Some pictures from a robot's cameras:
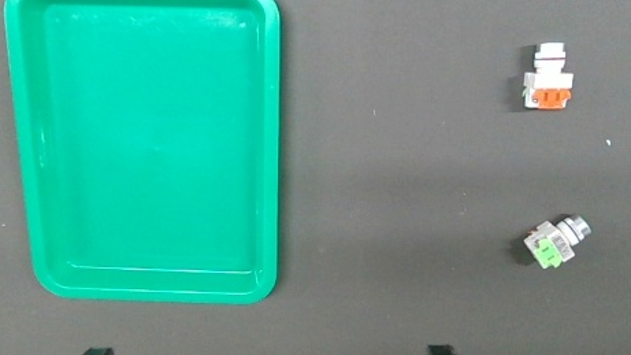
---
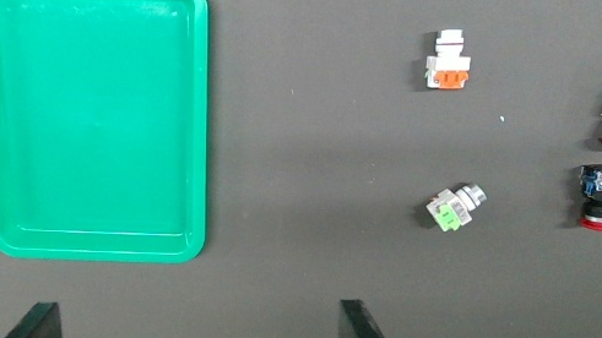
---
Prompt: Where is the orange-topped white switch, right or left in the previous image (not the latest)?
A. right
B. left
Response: A. right

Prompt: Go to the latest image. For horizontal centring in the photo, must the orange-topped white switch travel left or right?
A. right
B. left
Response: B. left

